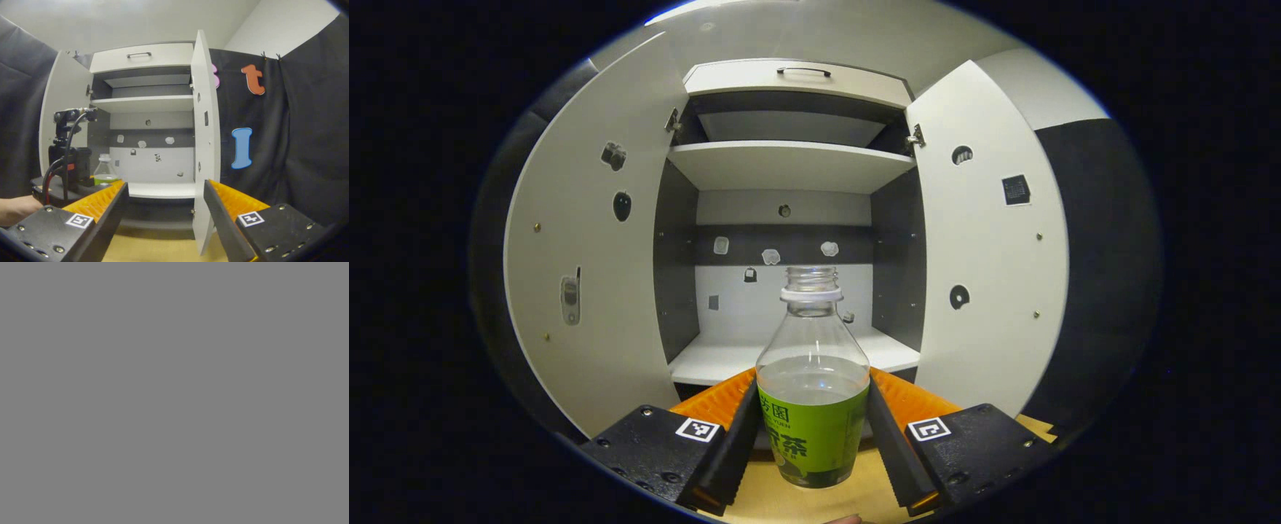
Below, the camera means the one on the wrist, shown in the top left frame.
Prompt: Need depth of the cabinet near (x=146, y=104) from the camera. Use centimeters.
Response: Depth: 65.9 cm.

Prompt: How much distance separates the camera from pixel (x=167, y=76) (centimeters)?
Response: The camera is 70.2 cm from pixel (x=167, y=76).

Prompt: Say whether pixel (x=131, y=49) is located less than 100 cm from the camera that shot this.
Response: Yes

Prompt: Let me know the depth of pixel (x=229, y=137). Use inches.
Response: The depth is 36.7 in.

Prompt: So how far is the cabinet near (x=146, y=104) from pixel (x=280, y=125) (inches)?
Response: It comes to 37.6 in.

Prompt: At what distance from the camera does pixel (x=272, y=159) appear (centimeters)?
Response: It's roughly 91.2 cm from the lens.

